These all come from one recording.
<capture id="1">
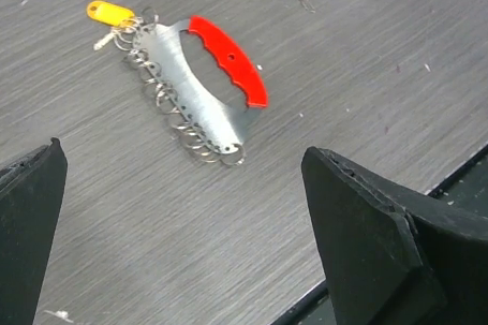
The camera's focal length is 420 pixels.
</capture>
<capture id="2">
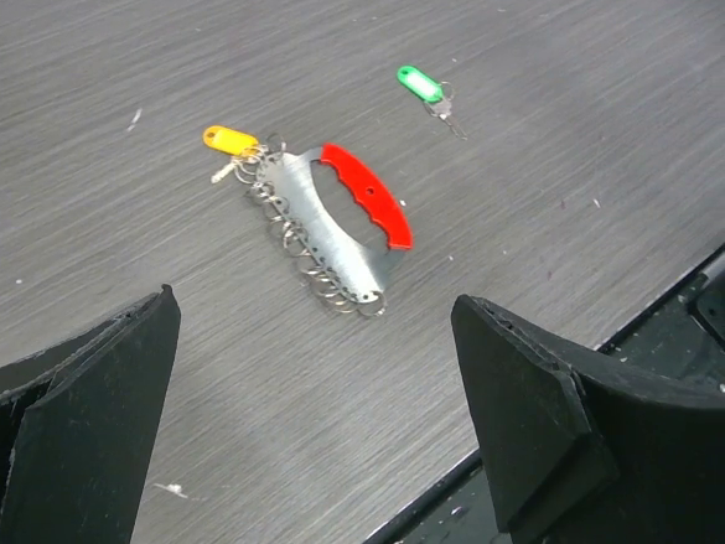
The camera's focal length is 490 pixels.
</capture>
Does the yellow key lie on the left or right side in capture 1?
left
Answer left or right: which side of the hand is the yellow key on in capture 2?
left
